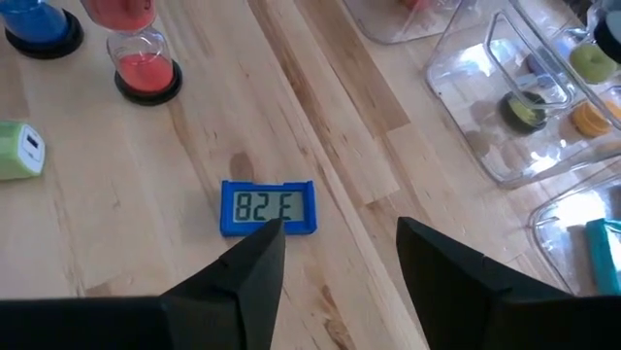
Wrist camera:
Query: Between pixel (17,120) and pixel (347,63), how far is it, in centimetres? Tell me briefly.
Result: Approximately 25.2 cm.
Query: the depth at the small blue LCD clock @ (269,208), in centimetres? Tell me briefly.
Result: Approximately 20.9 cm.
Query: Depth to pixel (238,214), please. Report lengths in centimetres. Tell me briefly.
Result: Roughly 20.3 cm from the viewpoint.
Query: How far is pixel (347,63) from me, looking through this camera, in centimetres? Tell me briefly.
Result: 28.9 cm from the camera.
Query: Which is closest to the camera between pixel (145,97) and pixel (509,144)? Answer in a sentence.
Result: Pixel (145,97) is the nearer one.
Query: Depth comparison between pixel (398,39) and pixel (17,120): which is farther? Answer in a sentence.
Result: My answer is pixel (398,39).
Query: Please report the distance between the lens and pixel (538,88). Report lengths in centimetres. Tell me briefly.
Result: Around 21.8 cm.
